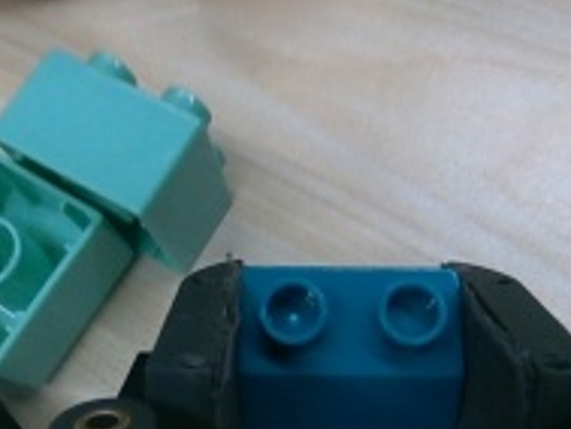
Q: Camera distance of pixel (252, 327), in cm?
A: 8.7 cm
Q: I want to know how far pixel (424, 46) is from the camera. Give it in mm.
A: 147 mm
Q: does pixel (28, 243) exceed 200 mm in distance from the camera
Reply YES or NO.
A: NO
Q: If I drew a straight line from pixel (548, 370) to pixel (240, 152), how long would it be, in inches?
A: 3.4 in
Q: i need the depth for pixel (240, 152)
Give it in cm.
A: 14.0 cm
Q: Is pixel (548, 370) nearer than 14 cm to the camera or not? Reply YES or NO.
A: YES
